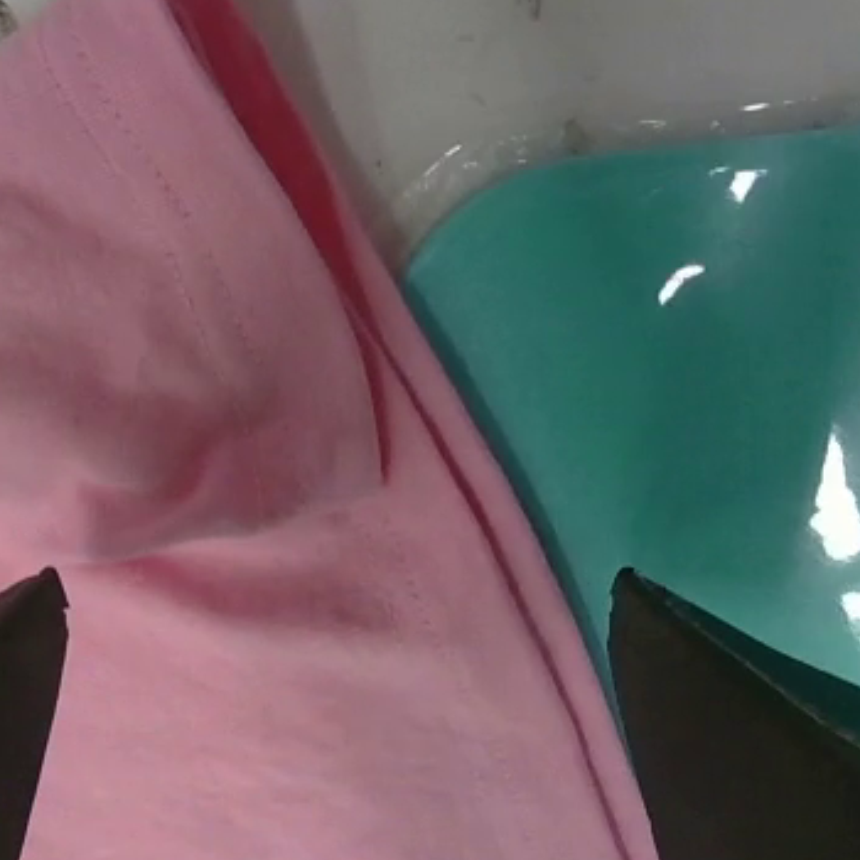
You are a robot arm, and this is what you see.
**Question:** Where should a robot be, right or left of the pink cloth seen at 87,330, to pull it away from the side edge of the picture it's nearest?
**Answer:** Right

**Question:** Should the camera swing left or right to carry the glossy teal tray seen at 807,377 away from the centre of the view?
**Answer:** Left

